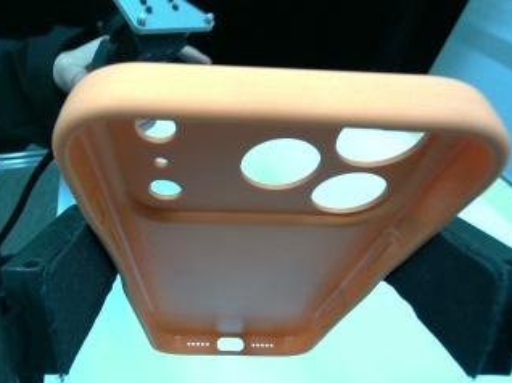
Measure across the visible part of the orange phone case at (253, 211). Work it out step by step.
Physical size ≈ 7.1 cm
Opposite edges: (80, 206), (452, 218)
Size in the image = √((452 - 80)² + (218 - 206)²) = 372 px
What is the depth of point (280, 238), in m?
0.085
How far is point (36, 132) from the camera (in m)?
0.341
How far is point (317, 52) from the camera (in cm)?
125.3
